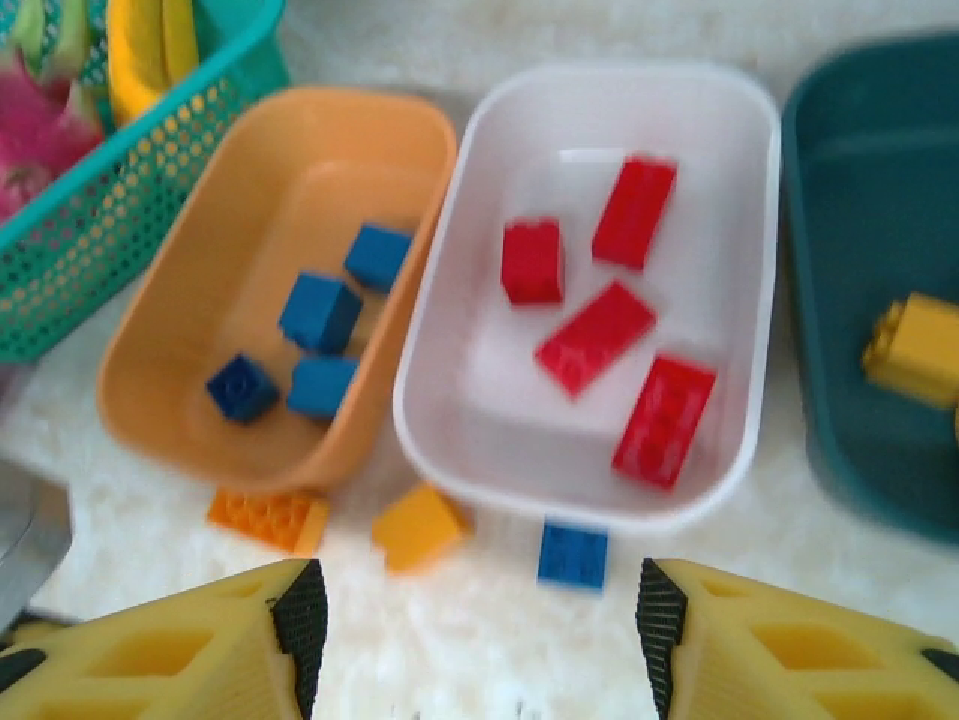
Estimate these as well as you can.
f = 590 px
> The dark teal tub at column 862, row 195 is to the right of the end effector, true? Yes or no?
Yes.
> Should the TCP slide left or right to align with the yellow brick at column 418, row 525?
Left.
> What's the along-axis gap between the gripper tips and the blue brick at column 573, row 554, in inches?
Roughly 5.8 in.
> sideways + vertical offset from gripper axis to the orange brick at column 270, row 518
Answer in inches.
Left: 4.6 in and down: 5.7 in.
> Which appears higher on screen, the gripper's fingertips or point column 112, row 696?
The gripper's fingertips.
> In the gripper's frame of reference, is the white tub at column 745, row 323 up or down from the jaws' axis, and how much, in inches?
Down: 1.1 in.
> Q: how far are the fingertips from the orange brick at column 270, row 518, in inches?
Roughly 10.4 in.
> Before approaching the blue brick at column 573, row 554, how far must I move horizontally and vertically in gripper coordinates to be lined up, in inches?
Right: 1.8 in and down: 5.2 in.
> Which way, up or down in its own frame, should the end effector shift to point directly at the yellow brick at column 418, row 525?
Down.
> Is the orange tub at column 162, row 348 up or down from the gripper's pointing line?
Down.
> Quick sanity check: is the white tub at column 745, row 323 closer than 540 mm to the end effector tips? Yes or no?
Yes.
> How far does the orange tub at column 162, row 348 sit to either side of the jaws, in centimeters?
Left: 19.6 cm.
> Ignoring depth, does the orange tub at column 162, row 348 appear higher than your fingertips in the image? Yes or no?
Yes.
